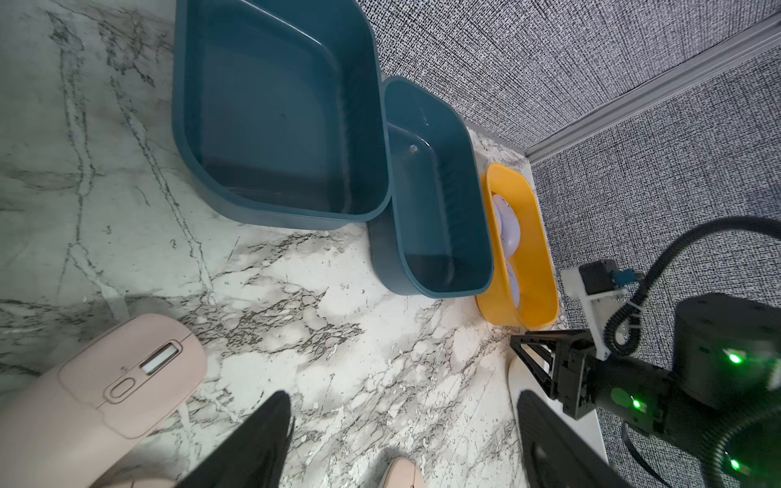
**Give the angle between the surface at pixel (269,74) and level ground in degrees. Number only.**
1

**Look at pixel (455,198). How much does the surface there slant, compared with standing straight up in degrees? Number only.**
7

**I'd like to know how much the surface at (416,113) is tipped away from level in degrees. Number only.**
80

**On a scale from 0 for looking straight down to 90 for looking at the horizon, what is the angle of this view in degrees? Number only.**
41

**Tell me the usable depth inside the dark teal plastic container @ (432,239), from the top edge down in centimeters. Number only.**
6.2

